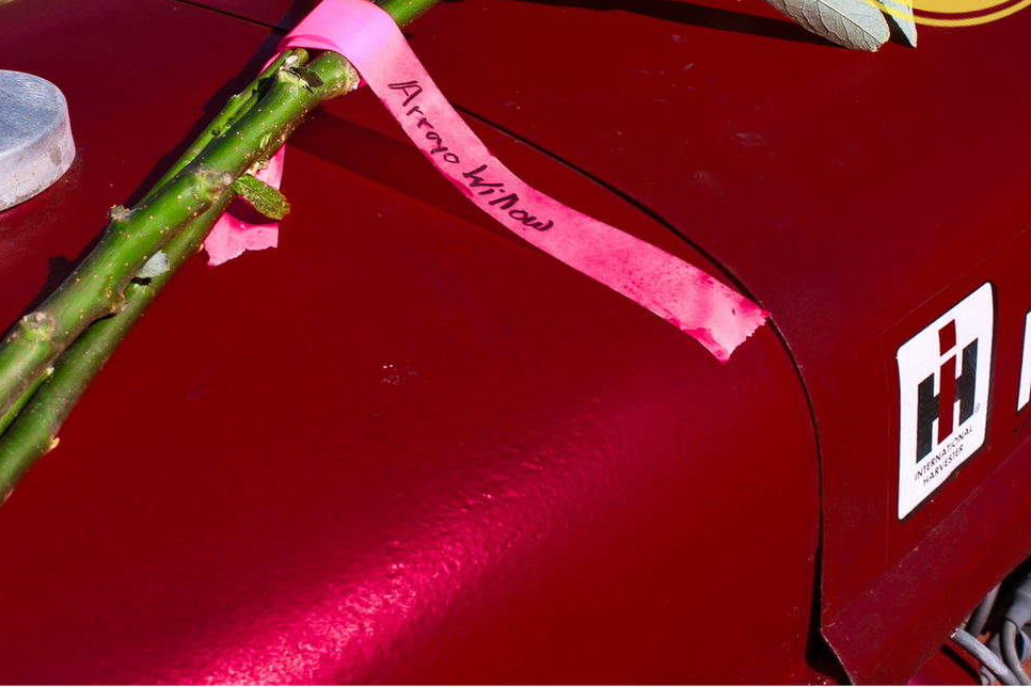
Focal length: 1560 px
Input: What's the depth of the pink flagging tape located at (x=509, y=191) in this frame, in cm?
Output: about 52.1cm
